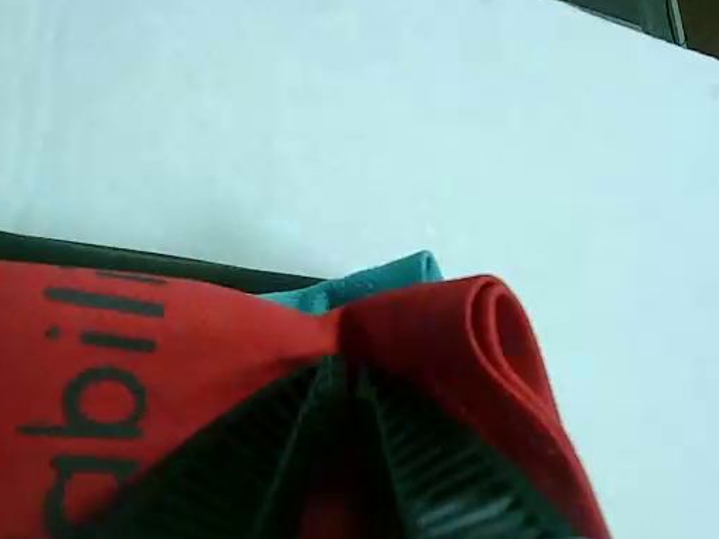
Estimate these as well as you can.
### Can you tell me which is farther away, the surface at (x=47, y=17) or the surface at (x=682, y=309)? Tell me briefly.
Looks like the surface at (x=682, y=309).

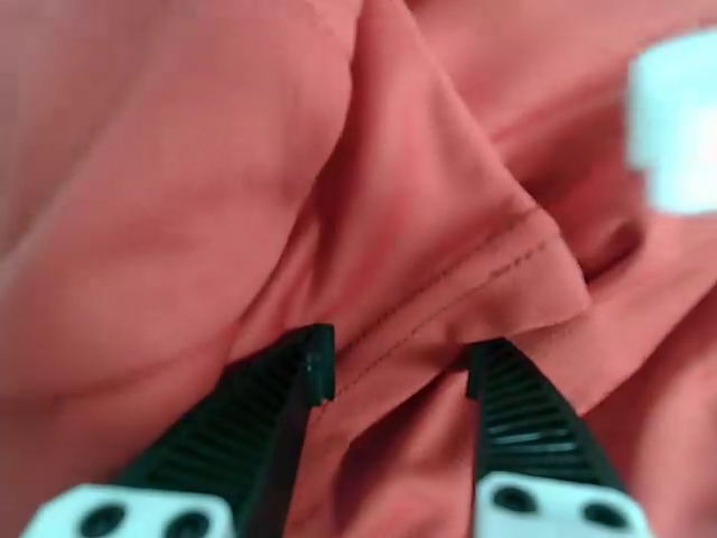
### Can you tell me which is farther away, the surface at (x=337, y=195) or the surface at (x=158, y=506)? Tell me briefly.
Looks like the surface at (x=337, y=195).

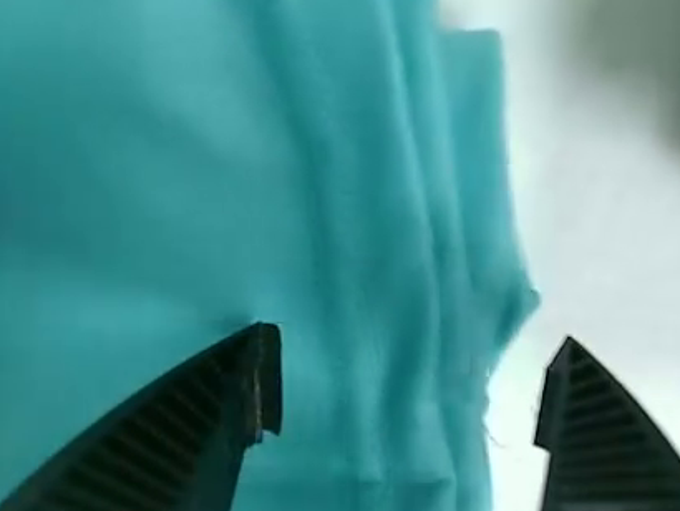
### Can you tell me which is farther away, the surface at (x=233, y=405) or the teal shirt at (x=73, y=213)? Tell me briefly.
Looks like the teal shirt at (x=73, y=213).

